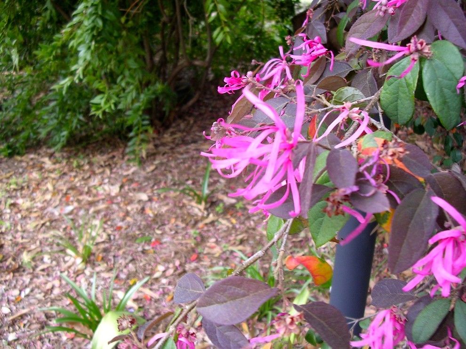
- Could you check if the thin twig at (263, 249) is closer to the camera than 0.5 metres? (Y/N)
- Y
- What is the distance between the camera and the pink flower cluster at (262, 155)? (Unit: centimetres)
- The depth is 26.0 centimetres.
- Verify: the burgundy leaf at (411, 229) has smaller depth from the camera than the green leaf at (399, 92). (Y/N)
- Y
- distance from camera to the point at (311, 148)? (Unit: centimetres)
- Roughly 25.1 centimetres.
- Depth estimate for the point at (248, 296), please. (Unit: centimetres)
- It's roughly 27.5 centimetres from the lens.
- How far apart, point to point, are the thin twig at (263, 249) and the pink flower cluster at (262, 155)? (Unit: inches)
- roughly 2.4 inches
